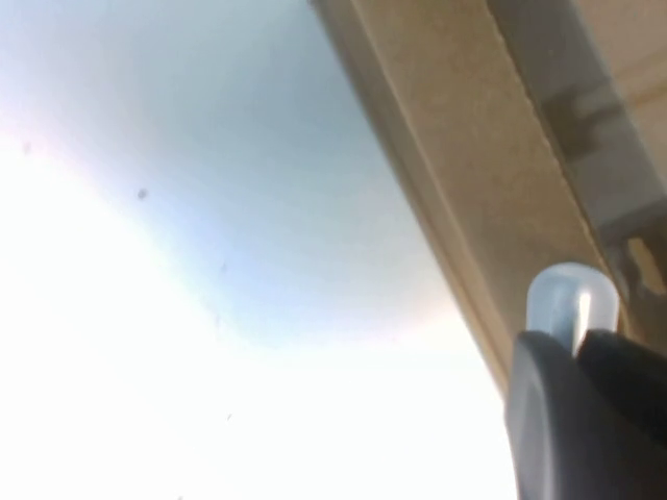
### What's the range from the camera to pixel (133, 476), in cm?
22.8

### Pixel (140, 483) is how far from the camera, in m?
0.229

